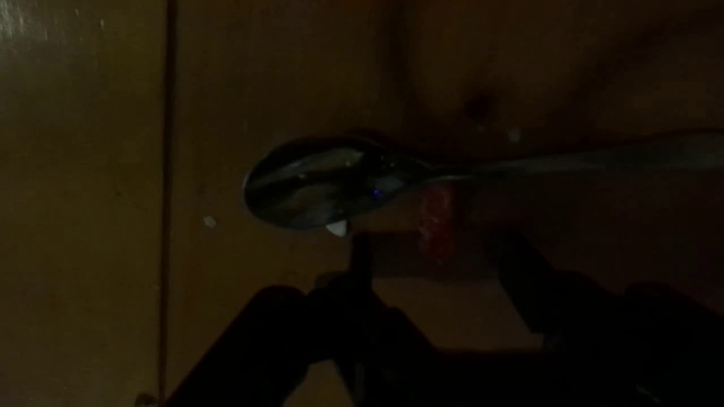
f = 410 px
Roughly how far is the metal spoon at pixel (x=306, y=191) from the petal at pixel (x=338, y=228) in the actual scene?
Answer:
about 2.6 centimetres
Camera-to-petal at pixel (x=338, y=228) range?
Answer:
about 15.5 centimetres
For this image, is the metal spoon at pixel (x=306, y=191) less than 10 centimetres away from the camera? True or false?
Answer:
false
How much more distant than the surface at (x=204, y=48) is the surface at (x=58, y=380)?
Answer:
about 6.1 centimetres
